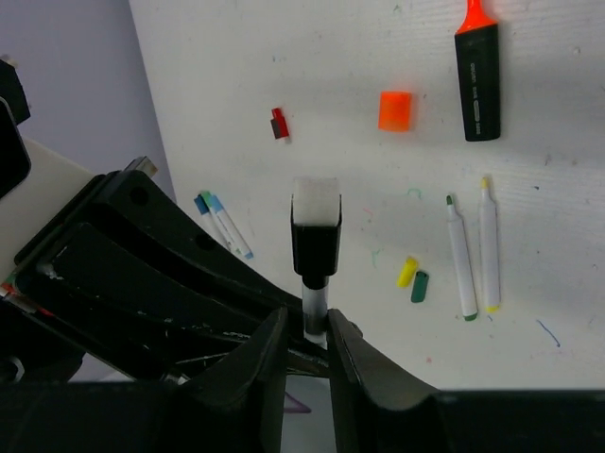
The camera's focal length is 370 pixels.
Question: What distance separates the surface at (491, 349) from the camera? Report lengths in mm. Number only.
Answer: 325

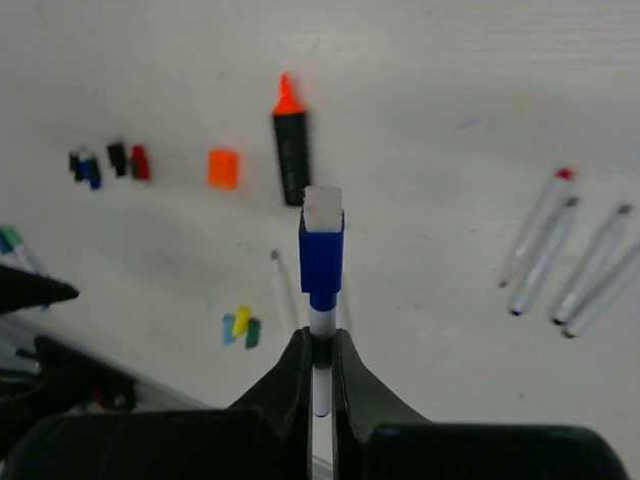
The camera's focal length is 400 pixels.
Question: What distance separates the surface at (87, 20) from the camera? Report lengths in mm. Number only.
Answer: 365

